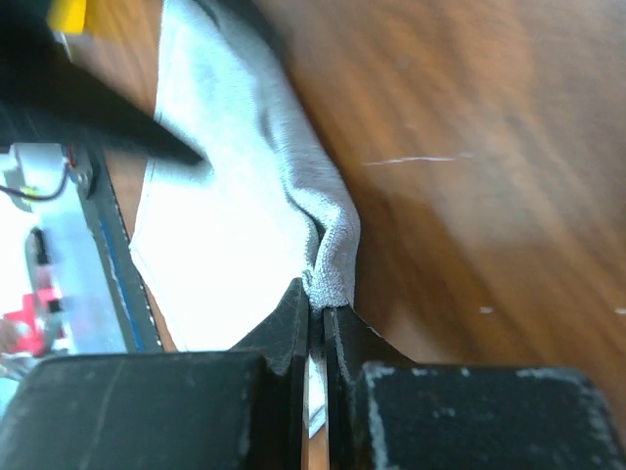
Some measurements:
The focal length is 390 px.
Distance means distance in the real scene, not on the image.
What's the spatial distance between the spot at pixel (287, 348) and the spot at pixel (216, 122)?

Roughly 17.3cm

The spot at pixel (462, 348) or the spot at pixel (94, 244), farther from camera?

The spot at pixel (94, 244)

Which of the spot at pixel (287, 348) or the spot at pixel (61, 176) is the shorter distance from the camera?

The spot at pixel (287, 348)

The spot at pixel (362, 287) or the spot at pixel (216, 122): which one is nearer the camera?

The spot at pixel (362, 287)

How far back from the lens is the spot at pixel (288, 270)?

Roughly 19.4cm

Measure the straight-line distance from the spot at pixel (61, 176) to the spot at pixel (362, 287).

Roughly 60.9cm

